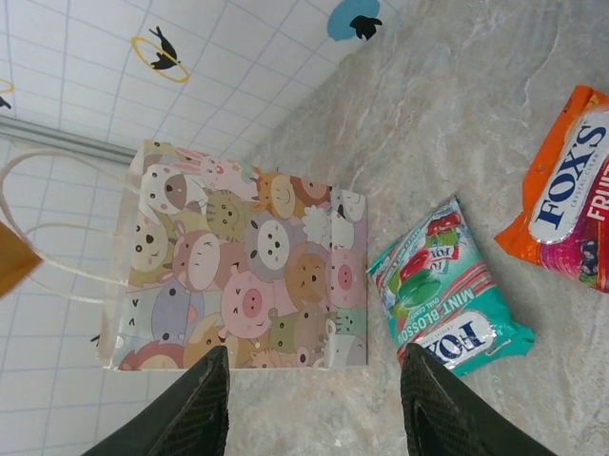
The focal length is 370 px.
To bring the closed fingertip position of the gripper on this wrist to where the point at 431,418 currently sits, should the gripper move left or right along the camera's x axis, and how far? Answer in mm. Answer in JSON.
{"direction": "right", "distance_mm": 22}

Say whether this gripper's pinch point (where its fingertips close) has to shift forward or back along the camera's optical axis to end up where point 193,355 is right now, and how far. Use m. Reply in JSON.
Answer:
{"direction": "forward", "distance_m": 0.221}

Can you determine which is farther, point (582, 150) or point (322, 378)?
point (322, 378)

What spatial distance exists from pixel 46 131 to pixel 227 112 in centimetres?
39.0

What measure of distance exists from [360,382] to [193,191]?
0.287 metres

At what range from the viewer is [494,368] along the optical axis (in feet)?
1.011

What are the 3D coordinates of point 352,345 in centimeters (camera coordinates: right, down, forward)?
(5.0, 13.1, 41.7)

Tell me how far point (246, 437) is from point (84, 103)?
0.685 m

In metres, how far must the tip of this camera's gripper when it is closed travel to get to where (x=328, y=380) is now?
0.420

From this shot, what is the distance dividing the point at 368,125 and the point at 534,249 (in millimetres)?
288

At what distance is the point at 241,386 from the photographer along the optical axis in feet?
2.244

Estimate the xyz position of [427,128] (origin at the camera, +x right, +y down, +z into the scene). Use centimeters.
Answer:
(13.4, -11.2, 41.6)

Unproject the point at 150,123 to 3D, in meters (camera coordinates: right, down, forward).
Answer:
(-0.329, -0.219, 0.776)

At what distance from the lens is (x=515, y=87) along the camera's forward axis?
13.21 inches

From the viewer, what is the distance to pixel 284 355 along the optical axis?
14.47 inches

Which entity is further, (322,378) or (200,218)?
(322,378)

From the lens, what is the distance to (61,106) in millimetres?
717

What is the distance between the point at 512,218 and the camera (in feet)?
1.042

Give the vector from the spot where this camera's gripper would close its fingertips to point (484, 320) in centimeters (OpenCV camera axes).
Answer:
(13.6, 3.7, 19.3)

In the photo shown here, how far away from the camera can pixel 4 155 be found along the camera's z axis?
741 millimetres

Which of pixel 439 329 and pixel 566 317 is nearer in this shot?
pixel 566 317

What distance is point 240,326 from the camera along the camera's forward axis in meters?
0.341

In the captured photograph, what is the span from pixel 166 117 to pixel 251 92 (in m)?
0.196

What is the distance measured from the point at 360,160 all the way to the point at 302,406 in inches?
13.84

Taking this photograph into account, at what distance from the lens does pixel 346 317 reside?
0.419m

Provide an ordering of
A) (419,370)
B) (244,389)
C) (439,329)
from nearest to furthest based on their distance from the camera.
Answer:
(419,370)
(439,329)
(244,389)

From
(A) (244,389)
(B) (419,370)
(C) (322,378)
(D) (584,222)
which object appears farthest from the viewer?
(A) (244,389)
